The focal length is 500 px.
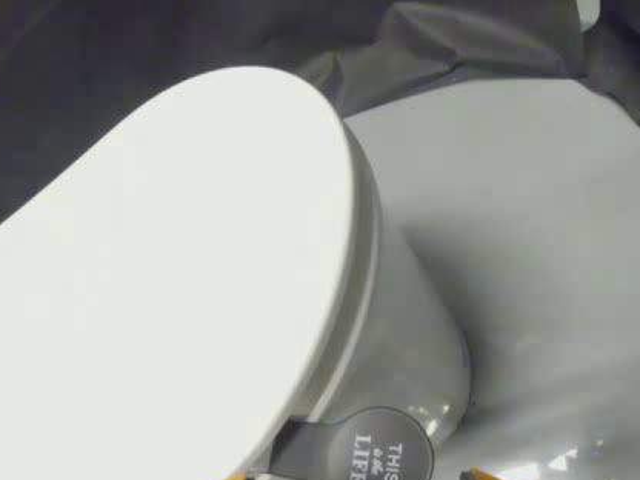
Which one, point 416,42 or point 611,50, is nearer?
point 611,50

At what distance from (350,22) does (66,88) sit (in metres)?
0.58

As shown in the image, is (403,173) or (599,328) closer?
(599,328)

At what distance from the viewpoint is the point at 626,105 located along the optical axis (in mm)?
660

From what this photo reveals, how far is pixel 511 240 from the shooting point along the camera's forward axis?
2.139 ft

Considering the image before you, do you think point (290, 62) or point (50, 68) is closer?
point (50, 68)

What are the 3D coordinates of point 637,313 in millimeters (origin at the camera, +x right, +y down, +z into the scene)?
(382, 93, 504)

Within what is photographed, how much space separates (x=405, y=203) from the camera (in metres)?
0.78

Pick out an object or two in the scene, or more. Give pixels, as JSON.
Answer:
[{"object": "white toilet", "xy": [345, 343]}]

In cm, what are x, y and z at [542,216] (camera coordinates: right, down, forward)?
(31.0, -4.4, 64.8)

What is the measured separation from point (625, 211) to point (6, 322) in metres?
0.73

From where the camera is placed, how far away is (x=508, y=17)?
78.1 centimetres

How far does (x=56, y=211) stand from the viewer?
39.9 cm

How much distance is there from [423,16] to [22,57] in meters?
0.77

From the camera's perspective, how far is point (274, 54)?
3.198ft

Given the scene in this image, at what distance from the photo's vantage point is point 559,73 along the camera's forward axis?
0.79 m

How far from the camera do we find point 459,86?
883mm

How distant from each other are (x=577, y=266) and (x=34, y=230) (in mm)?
628
